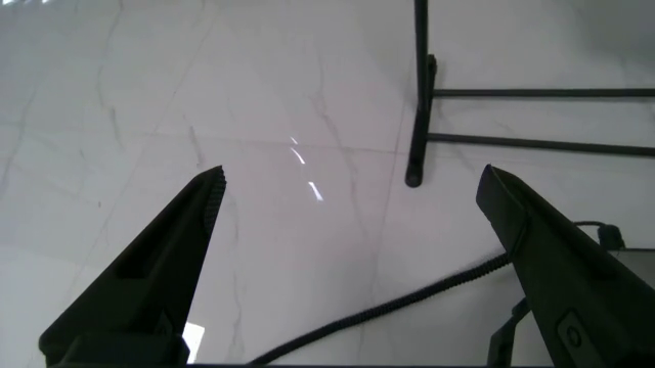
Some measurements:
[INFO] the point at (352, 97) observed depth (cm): 98
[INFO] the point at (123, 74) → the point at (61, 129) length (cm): 30
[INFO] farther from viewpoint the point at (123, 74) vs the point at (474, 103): point at (123, 74)
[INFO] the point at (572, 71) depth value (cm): 86
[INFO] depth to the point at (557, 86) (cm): 85
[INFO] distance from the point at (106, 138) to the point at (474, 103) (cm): 118
